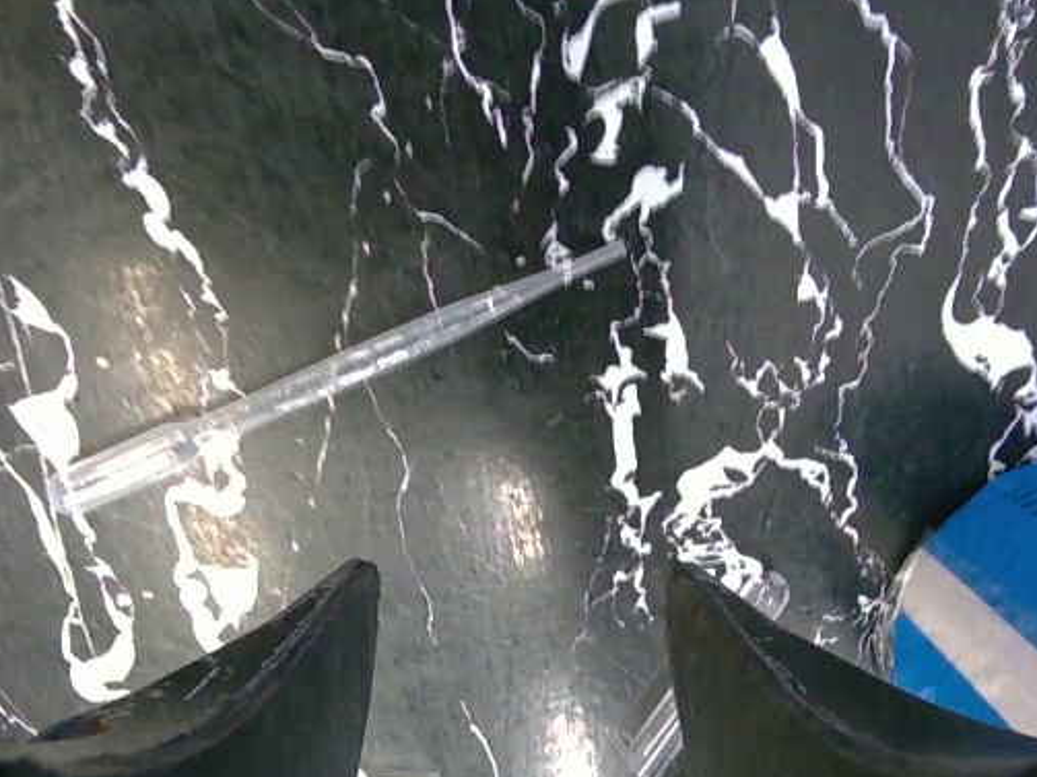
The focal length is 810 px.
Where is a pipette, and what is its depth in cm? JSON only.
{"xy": [161, 452], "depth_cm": 20.6}
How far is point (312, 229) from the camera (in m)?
0.188
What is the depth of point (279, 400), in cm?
20.3
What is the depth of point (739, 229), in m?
0.196
